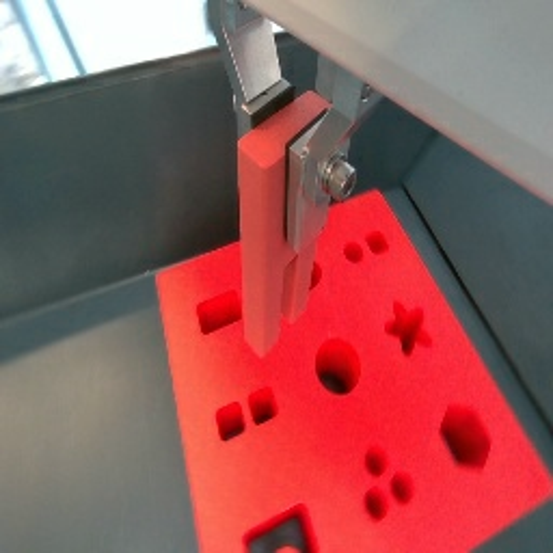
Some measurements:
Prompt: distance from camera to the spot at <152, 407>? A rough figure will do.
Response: approx. 296 mm

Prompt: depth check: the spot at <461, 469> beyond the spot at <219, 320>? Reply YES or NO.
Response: NO

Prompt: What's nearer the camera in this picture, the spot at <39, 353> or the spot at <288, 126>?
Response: the spot at <288, 126>

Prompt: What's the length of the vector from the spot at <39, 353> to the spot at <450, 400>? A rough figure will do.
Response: approx. 360 mm

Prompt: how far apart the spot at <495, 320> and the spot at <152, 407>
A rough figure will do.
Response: approx. 329 mm

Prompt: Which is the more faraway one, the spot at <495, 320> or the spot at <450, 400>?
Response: the spot at <495, 320>

